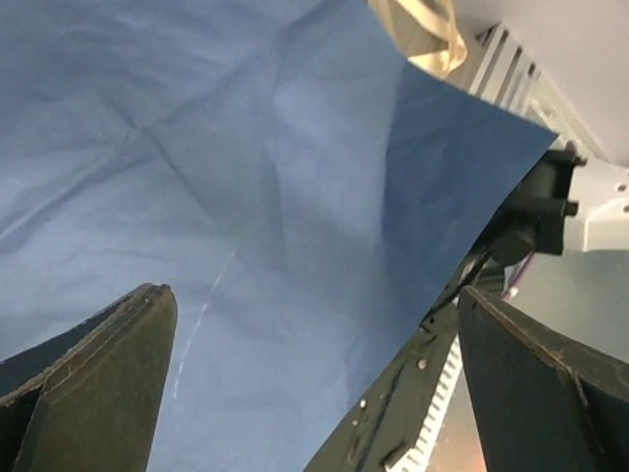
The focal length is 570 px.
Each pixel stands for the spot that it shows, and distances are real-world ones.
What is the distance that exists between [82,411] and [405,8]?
0.594m

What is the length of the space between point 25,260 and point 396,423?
324mm

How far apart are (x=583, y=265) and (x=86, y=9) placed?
2.040 ft

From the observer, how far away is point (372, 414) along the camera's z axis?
48.7 cm

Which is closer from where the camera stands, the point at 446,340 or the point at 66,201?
the point at 66,201

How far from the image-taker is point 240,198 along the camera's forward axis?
0.453 metres

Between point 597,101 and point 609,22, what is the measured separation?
0.122 metres

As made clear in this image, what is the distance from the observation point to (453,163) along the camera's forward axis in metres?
0.489

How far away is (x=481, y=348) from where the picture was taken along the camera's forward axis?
126mm

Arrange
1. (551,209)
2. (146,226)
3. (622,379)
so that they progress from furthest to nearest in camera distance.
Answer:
(551,209) → (146,226) → (622,379)

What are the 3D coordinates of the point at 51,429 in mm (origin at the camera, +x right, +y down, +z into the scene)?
(-37, 27, 82)

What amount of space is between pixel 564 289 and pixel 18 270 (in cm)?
58.4

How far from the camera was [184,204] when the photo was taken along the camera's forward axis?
42.6 cm

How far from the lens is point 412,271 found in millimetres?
485

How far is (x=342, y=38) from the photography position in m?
0.526

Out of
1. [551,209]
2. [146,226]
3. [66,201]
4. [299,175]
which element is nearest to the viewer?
[66,201]

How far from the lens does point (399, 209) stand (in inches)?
19.96

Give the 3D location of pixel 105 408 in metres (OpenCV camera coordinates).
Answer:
(-0.037, 0.030, 0.102)

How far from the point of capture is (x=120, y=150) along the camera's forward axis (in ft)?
1.325

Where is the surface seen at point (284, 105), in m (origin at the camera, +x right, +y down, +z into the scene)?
(-0.025, -0.112, 0.490)

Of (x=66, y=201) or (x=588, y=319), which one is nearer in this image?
(x=66, y=201)

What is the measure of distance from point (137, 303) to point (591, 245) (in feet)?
1.355

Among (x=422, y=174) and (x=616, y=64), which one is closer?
(x=422, y=174)
